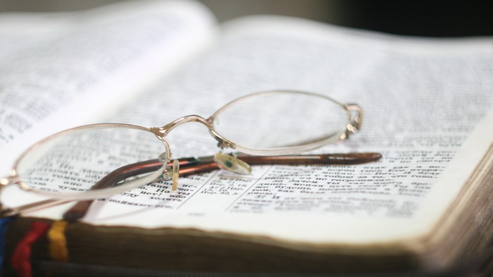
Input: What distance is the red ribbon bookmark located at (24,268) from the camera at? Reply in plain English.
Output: I'd estimate 9.8 in.
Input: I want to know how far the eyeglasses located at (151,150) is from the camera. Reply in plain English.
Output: Close to 11.9 in.
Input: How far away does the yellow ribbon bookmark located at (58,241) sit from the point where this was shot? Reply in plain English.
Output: That's 9.7 in.
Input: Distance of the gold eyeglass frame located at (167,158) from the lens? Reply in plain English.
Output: Around 10.8 in.
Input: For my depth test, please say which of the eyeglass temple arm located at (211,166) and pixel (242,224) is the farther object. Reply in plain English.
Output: The eyeglass temple arm located at (211,166), I'd say.
